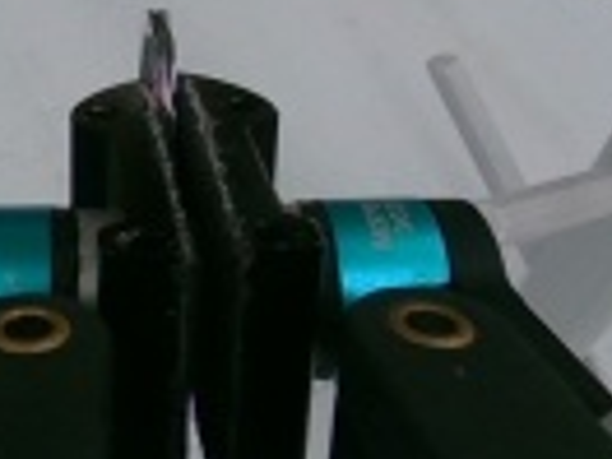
**Question:** Checking: how far is point x=183, y=6 from my camera right now (inches)? Round it.
**Answer:** Roughly 15 in.

**Question:** Which object has the greater depth, point x=201, y=424 or the short branch at x=563, y=201?
**Answer:** The more distant is the short branch at x=563, y=201.

**Question:** checking depth order, point x=289, y=95 or point x=25, y=257 nearer the camera?
**Answer:** The nearer one is point x=25, y=257.

**Question:** What's the range from the camera to point x=34, y=118 (inches)? Round it.
**Answer:** It's about 13 in away.

